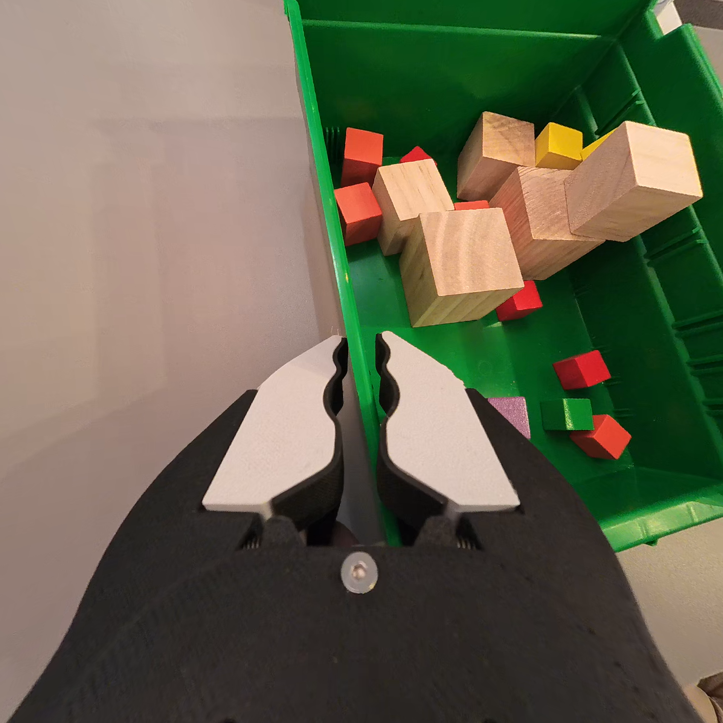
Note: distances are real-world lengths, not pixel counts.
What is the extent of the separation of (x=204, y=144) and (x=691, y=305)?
0.328 metres

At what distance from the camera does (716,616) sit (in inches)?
7.94

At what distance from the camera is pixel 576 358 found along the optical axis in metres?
0.201

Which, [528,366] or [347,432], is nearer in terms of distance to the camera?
[347,432]

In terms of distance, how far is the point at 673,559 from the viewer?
0.675 ft

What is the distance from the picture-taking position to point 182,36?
0.765 ft

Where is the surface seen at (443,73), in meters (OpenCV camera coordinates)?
(0.051, -0.178, 0.187)

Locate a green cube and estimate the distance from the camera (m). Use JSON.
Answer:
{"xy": [567, 414], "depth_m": 0.190}

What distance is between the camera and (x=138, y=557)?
54 mm

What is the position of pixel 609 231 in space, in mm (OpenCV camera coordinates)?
(145, -76, 178)

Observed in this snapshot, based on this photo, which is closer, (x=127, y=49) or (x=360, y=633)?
(x=360, y=633)

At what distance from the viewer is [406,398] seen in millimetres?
90

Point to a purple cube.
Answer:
[510,412]

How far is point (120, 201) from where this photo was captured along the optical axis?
0.199m

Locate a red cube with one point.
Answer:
[518, 301]

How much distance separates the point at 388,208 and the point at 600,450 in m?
0.204

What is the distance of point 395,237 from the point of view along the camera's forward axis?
7.68 inches

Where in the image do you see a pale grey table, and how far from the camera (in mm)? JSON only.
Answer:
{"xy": [137, 234], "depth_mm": 197}

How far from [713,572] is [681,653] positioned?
0.190 feet

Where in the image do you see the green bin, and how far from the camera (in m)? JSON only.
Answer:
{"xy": [489, 78], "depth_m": 0.195}

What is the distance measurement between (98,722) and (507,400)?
0.195m

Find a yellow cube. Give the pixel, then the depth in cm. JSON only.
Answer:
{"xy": [557, 150], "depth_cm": 19.5}

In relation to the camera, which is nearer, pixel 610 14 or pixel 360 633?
pixel 360 633
